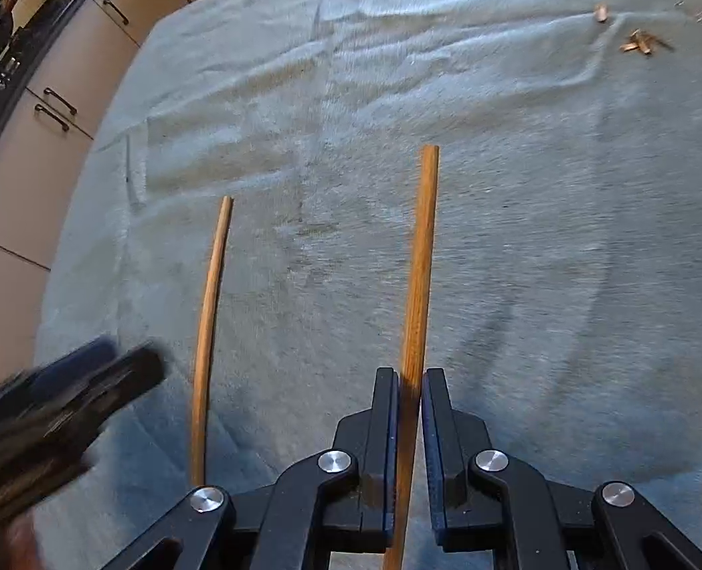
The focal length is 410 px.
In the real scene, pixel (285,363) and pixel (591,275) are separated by 6.1in, point to point.
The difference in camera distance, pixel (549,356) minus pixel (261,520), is 3.7in.
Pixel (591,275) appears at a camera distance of 6.4in.
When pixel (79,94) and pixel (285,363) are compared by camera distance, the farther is pixel (79,94).
